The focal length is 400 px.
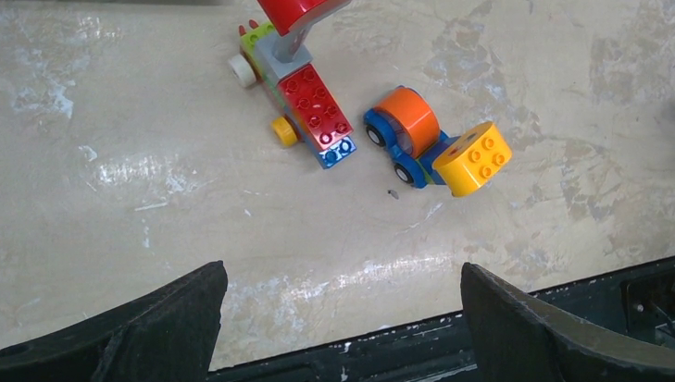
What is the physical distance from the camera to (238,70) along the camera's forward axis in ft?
1.14

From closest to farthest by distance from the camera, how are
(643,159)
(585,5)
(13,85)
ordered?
(13,85) → (585,5) → (643,159)

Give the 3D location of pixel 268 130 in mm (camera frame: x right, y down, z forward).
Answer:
(-64, -56, 377)

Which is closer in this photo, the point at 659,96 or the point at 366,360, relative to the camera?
the point at 366,360

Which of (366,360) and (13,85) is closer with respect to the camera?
(13,85)

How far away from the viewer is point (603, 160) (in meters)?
0.47

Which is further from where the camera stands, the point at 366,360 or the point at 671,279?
the point at 671,279

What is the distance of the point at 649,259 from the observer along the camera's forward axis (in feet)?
1.64

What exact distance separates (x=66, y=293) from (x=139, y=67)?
0.654 feet

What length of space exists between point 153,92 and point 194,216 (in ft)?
0.37

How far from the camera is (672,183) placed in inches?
19.91

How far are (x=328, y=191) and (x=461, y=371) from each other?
0.25 metres

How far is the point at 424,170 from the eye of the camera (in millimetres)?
381

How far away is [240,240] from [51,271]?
0.498 ft

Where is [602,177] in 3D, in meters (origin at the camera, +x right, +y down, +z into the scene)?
(0.333, -0.018, 0.476)

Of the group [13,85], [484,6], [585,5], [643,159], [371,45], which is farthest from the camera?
[643,159]

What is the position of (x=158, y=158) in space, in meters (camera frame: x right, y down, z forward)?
(-0.154, -0.028, 0.356)

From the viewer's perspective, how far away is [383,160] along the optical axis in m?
0.41

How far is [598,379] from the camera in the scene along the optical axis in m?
0.07

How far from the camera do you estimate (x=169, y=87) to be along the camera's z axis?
357 mm

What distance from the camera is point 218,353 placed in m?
0.37

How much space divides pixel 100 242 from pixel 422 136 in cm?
29.4

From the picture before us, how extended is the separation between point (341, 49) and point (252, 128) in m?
0.12
